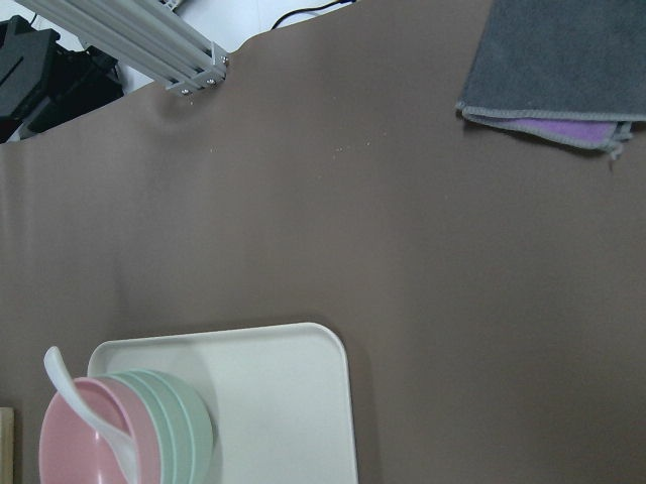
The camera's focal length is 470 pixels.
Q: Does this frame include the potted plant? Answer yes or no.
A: no
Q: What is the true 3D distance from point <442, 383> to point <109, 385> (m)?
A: I get 0.26 m.
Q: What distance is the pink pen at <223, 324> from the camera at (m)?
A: The camera can't see the pink pen from here.
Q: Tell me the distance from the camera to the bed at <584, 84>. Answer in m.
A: There isn't a bed in this view.
